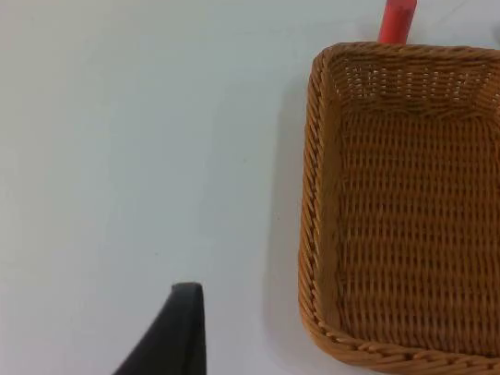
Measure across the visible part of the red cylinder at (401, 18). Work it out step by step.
Physical size ≈ 2.9 cm
Endpoints: (384, 15), (412, 21)
Size in pixels = √((412 - 384)² + (21 - 15)²) = 29 px
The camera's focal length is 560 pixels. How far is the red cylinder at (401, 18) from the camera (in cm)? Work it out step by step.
Distance = focal length × physical size / size in pixels = 560 × 2.9 / 29 = 56.0 cm
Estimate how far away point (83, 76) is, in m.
0.622
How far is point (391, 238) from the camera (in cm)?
46.2
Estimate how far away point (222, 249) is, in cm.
46.8
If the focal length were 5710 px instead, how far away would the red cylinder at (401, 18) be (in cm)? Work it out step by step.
Distance = focal length × physical size / size in pixels = 5710 × 2.9 / 29 = 571.0 cm
